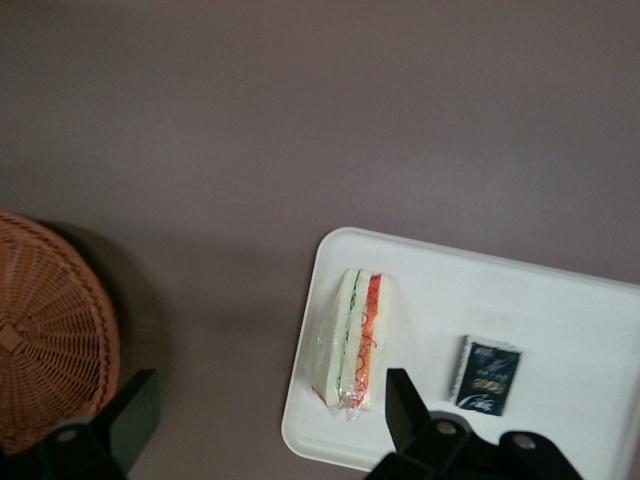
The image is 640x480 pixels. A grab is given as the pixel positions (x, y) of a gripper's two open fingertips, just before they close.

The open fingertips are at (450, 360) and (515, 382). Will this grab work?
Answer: Yes

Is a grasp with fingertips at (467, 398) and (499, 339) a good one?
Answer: No

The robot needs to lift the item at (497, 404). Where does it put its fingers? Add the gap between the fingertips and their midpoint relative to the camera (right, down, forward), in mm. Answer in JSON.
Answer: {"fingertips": [[447, 365], [517, 382]], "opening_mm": 80, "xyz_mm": [178, 143, 429]}

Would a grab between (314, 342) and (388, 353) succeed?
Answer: Yes

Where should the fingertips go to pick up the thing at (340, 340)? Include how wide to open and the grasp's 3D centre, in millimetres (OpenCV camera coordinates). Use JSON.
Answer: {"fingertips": [[312, 341], [388, 365]], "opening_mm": 83, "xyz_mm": [29, 112, 401]}

